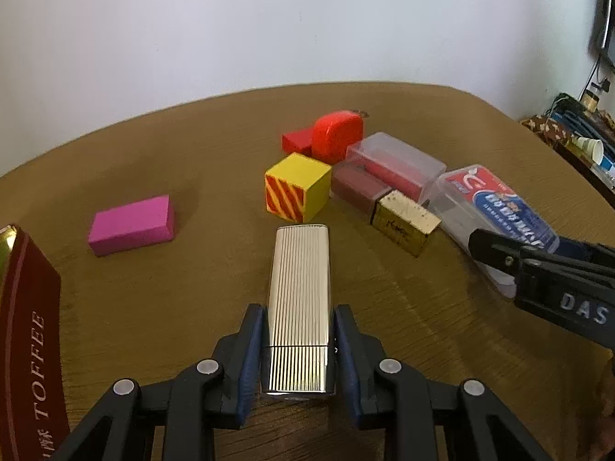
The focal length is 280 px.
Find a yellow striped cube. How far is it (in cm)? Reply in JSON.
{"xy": [297, 187], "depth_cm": 15.3}
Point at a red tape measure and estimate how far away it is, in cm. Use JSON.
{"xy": [336, 134], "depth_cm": 18.5}
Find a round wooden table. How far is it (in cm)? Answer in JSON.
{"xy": [163, 287], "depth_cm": 14.0}
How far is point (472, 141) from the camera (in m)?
0.272
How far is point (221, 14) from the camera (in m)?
0.267
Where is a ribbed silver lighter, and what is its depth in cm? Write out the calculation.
Pixel: (299, 297)
Endpoints: (267, 312), (332, 310)
Size in pixels = √((332 − 267)² + (312 − 310)²) = 65 px
Real size ≈ 2.5 cm
Depth = focal length × real size / size in pixels = 280 × 2.5 / 65 = 10.8 cm
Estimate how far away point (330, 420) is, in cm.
10.0
